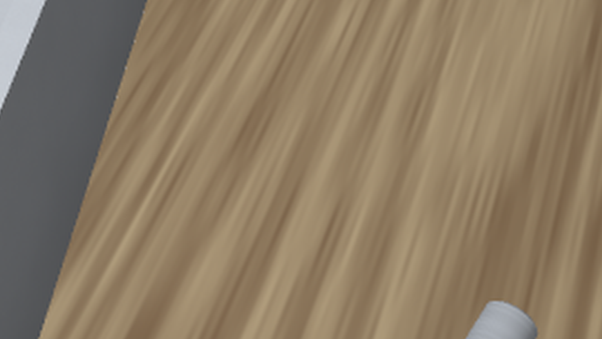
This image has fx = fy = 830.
> What is the distance between the spot at 458,235 and the spot at 290,148, measured point to point? Report lengths in cm. Digits only.
5.8
> From the viewpoint of this shot, is the spot at 261,63 under 20cm away? Write 1 for yes and 0 for no.
0
> How far do you reckon the spot at 50,159 is from the spot at 168,112? Report lengths in cm. Digits only.
5.7
> Say how far the spot at 261,63 is from the spot at 469,59. Report lengths in cm. Digits only.
7.1
